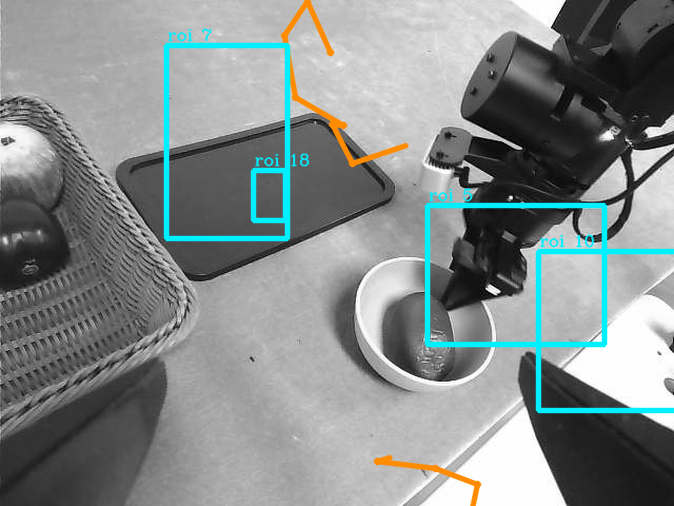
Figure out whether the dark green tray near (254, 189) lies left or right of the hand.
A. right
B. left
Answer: B
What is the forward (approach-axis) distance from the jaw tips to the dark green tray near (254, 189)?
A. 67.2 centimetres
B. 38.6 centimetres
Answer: B
